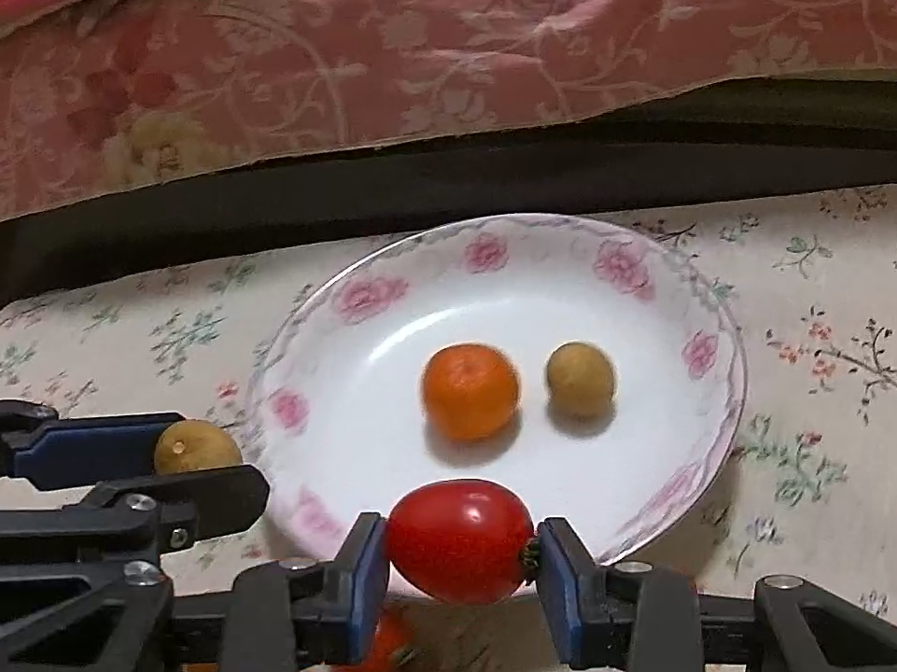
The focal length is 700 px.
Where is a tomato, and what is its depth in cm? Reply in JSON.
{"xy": [457, 538], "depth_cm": 13.7}
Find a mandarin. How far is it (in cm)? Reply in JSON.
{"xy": [468, 385], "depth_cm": 24.7}
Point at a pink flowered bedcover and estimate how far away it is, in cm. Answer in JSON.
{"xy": [390, 32], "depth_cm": 30.9}
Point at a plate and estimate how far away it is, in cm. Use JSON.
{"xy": [343, 441], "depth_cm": 26.9}
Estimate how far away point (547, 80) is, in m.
0.303
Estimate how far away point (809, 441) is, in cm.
23.2
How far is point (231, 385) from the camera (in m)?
0.318
